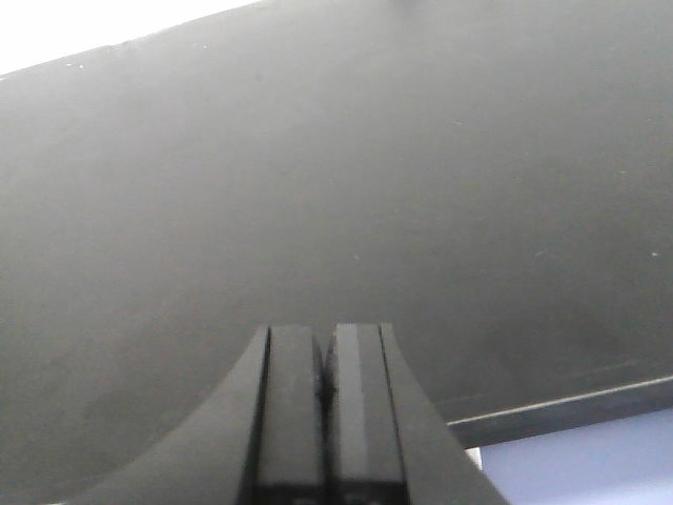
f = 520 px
What's the camera's distance to the spot at pixel (x=587, y=60)? Reply in plain English. Around 426 millimeters.
distance from camera to the spot at pixel (x=257, y=246)? Reply in plain English. Somewhere near 341 millimeters.
Which is the closer of the two, the spot at pixel (x=209, y=223) or the spot at pixel (x=396, y=484)? Reply in plain English. That would be the spot at pixel (x=396, y=484).
What's the range from the camera to the spot at pixel (x=491, y=144)? Reply in plain English. Estimated at 366 millimeters.
How far back from the lens is the spot at pixel (x=437, y=469)? Reply in plain English. I'd say 70 millimeters.
I'd like the distance from the camera to the spot at pixel (x=637, y=112). Reply in plain English. Close to 356 millimeters.
